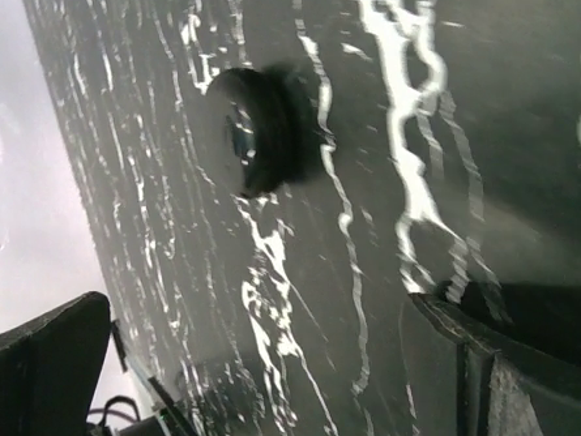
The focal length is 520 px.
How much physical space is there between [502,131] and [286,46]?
8.9 cm

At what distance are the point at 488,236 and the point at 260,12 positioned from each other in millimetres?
115

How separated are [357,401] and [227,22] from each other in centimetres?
16.0

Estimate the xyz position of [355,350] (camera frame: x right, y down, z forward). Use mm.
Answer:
(25, 50, 191)

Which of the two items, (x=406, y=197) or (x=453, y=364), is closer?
(x=453, y=364)

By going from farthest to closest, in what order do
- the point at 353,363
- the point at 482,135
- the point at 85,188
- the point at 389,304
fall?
the point at 85,188 > the point at 353,363 > the point at 389,304 > the point at 482,135

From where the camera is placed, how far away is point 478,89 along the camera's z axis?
0.116 metres

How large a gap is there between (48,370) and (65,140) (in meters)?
0.676

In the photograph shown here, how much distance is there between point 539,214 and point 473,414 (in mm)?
44

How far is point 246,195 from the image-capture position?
20.2 cm

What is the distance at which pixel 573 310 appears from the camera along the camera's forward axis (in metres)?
0.109

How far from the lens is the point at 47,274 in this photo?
77.3 centimetres

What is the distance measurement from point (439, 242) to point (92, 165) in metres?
0.517

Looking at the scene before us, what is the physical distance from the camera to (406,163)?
142mm

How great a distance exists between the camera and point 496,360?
3.61 inches

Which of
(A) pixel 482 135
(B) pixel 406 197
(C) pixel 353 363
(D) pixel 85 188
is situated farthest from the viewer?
(D) pixel 85 188

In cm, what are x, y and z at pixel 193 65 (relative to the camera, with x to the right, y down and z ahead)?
(-4.7, -7.3, 25.1)

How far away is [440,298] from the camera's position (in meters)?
0.144

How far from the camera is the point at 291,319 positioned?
9.18 inches

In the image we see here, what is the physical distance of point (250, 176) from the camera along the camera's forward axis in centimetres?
18.9

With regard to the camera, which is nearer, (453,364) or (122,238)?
(453,364)

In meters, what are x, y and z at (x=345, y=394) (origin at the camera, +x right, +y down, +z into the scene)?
(0.023, 0.073, 0.208)

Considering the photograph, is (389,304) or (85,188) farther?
(85,188)
